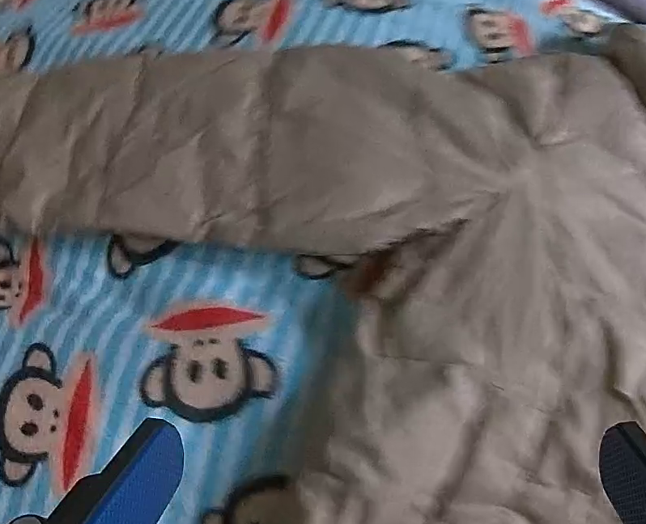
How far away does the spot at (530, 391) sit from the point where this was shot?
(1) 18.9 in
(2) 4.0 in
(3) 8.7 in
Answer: (3)
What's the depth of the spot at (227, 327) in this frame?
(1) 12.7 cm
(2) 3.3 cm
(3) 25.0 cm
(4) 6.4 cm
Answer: (3)
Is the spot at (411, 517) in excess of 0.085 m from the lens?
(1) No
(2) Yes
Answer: (2)
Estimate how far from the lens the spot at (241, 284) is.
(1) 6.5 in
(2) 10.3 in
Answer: (2)
